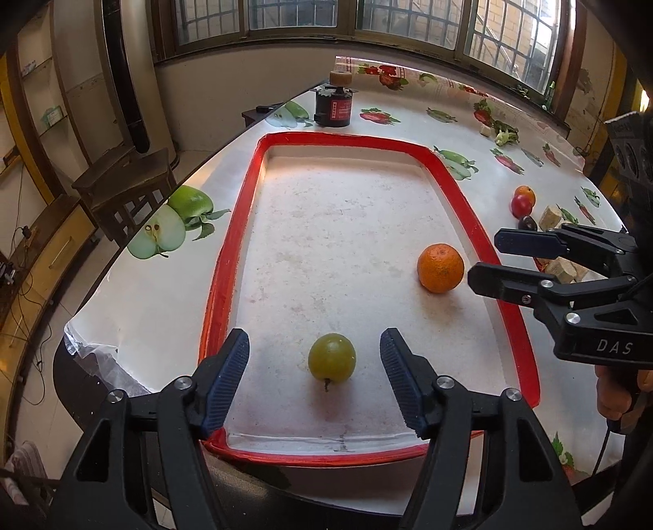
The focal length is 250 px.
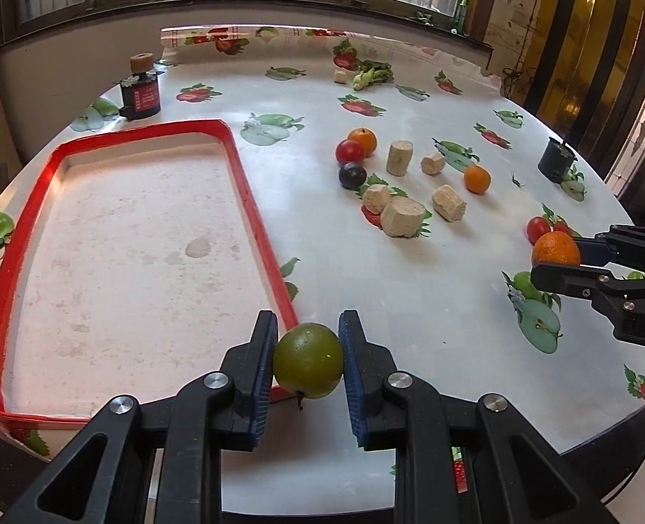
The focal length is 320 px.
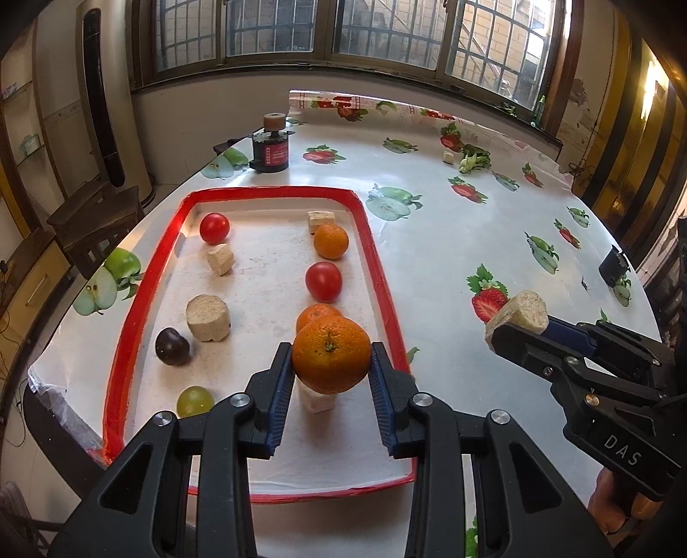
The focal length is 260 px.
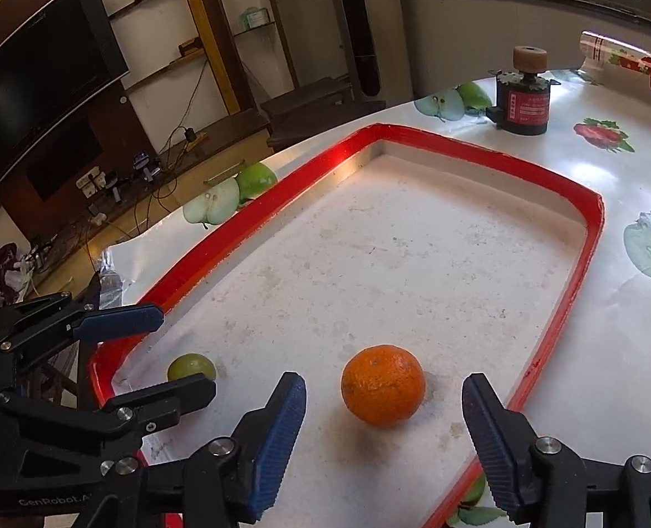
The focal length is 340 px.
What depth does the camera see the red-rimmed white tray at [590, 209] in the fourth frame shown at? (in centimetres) 17.3
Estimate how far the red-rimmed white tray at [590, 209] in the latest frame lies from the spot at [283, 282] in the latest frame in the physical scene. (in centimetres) 21.0
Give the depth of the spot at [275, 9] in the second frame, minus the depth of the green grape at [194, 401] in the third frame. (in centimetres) 89.8
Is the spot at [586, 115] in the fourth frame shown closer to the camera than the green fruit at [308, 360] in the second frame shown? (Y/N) N
